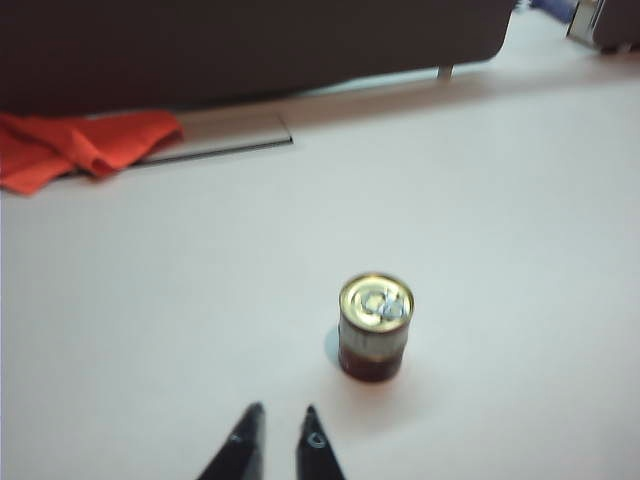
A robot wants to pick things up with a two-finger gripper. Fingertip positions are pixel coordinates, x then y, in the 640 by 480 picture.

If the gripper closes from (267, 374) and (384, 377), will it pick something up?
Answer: No

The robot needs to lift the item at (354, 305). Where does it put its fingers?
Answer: [[324, 319], [423, 333]]

